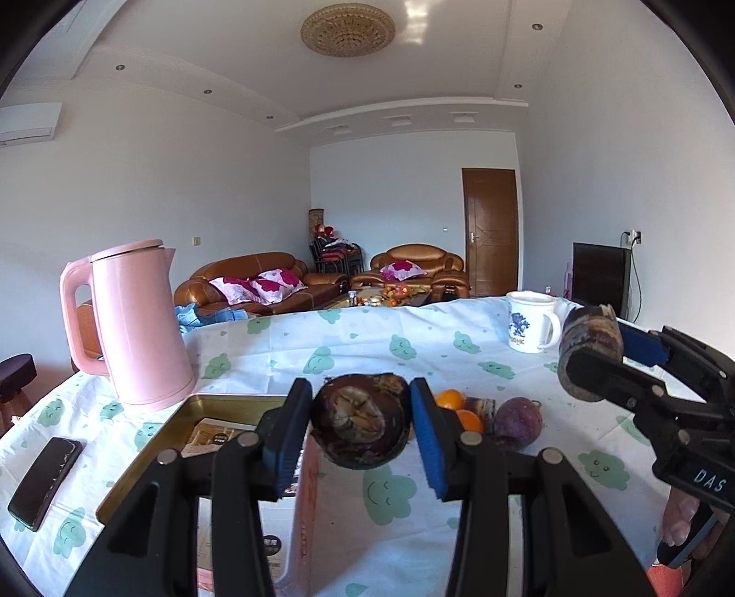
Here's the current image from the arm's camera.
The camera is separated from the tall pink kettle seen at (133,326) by 280 millimeters.
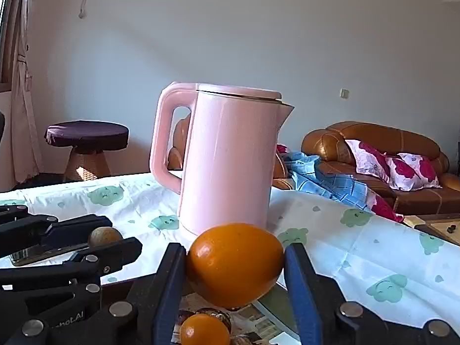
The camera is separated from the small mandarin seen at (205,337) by 191 millimeters.
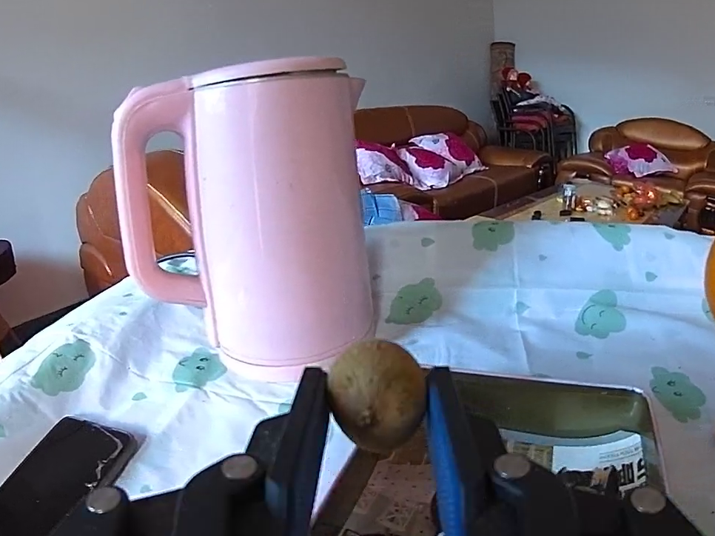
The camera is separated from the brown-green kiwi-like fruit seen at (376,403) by 104 millimeters.
